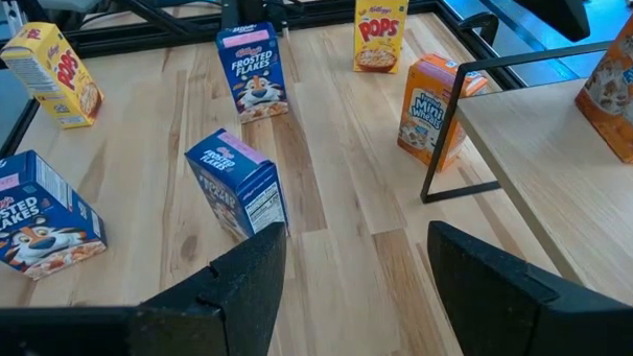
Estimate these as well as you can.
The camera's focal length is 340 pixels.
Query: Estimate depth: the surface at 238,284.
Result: Roughly 67 mm.
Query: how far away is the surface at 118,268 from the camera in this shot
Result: Roughly 368 mm.
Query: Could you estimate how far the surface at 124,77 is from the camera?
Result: Roughly 595 mm.
